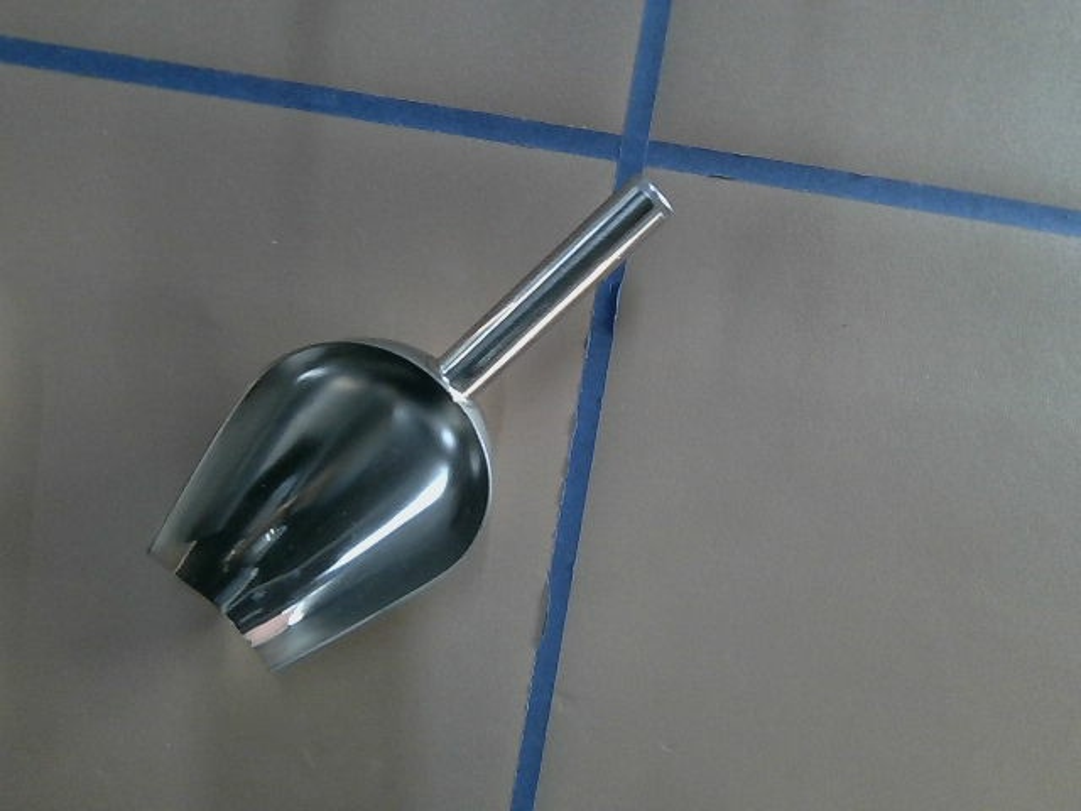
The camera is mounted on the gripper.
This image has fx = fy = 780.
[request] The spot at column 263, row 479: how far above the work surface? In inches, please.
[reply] 1
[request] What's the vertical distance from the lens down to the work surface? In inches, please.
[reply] 12
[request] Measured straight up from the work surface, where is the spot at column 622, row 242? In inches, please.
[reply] 2
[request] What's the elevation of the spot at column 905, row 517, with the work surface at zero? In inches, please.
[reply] 0
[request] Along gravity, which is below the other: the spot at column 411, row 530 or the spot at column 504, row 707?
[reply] spot at column 504, row 707
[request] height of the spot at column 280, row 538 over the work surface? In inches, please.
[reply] 1
